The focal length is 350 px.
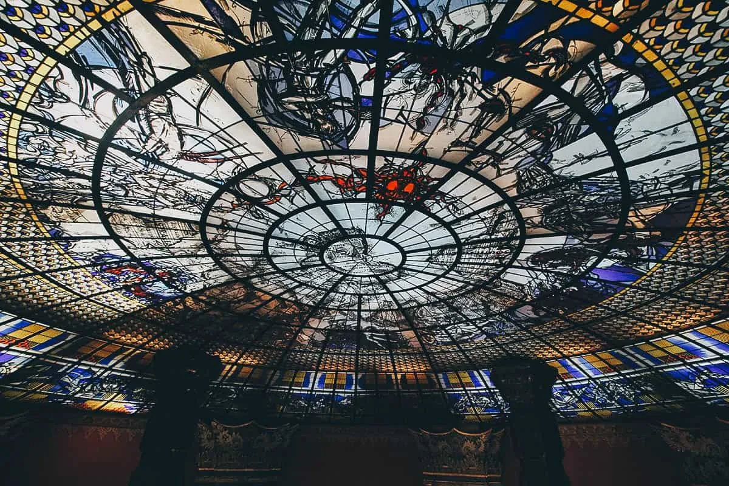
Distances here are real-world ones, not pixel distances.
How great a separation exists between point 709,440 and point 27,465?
834 inches

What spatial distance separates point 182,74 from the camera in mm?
3760

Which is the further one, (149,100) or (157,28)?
(149,100)

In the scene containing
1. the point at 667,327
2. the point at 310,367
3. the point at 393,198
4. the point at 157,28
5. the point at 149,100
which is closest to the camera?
the point at 157,28

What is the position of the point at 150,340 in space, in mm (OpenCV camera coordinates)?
(-7028, 3200, 11547)

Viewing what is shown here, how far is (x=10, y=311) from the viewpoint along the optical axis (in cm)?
877

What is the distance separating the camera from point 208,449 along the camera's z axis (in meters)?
14.7

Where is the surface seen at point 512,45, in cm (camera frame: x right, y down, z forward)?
(144, -193, 343)

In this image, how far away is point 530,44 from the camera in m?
3.42

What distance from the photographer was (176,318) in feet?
34.1

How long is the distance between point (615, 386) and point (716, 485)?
125 inches

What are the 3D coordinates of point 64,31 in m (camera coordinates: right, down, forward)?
(-2.82, -1.99, 3.31)

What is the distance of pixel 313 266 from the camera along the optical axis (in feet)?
28.0

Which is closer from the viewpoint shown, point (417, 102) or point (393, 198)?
point (417, 102)

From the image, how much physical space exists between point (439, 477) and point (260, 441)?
761cm

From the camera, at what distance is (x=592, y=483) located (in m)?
12.1

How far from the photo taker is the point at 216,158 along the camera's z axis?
5125mm

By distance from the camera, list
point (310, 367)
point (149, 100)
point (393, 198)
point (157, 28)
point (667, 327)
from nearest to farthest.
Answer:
point (157, 28), point (149, 100), point (393, 198), point (667, 327), point (310, 367)

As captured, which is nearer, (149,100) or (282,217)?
(149,100)

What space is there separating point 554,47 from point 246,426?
54.4ft

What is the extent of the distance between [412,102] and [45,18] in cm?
361

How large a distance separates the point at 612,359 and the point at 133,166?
45.7 ft

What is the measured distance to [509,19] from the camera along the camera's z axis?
10.5 feet
